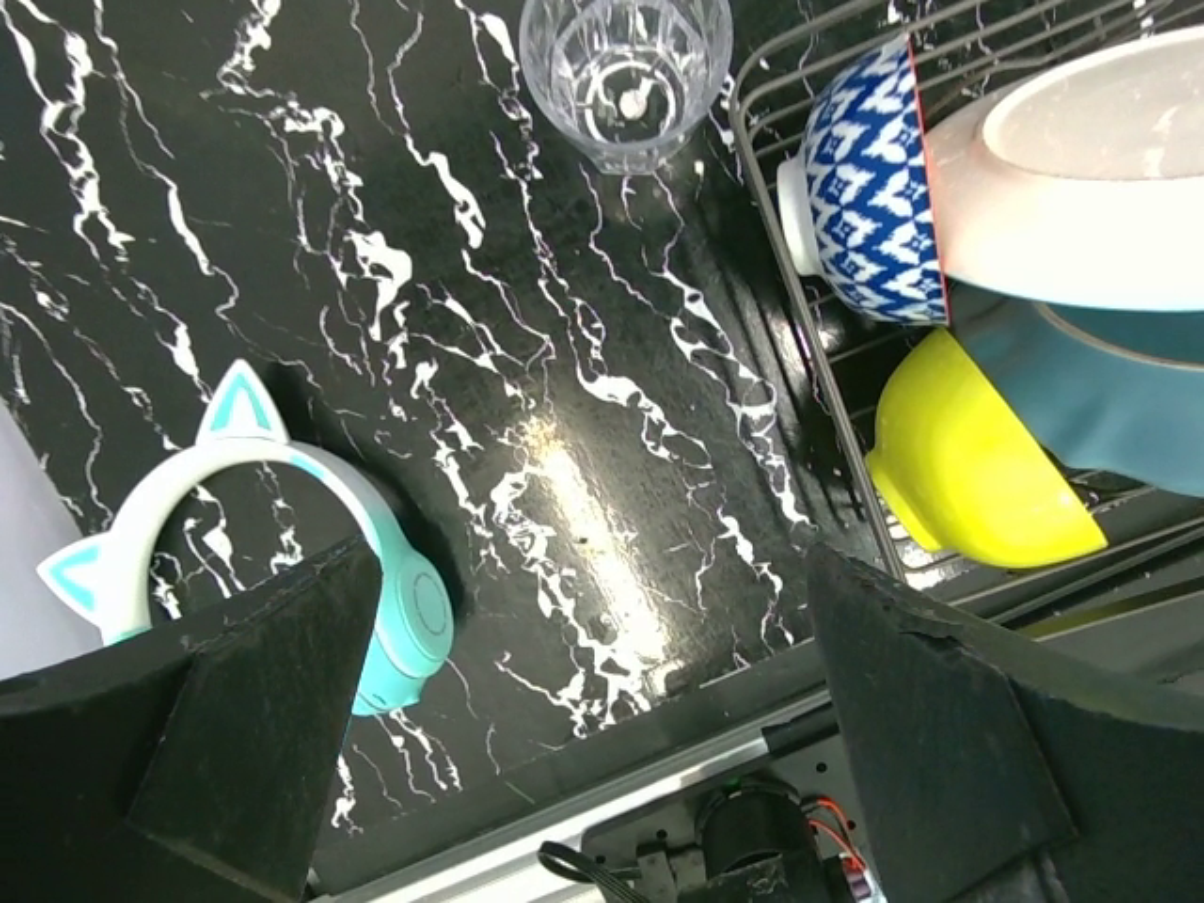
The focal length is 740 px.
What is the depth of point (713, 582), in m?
0.410
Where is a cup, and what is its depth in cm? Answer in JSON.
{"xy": [625, 74], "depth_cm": 37.2}
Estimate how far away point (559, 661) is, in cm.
42.2
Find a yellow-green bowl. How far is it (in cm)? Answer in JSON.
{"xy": [960, 469], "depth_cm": 27.8}
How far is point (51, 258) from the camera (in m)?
0.403
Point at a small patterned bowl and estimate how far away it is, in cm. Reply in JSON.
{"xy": [855, 205], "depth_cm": 26.4}
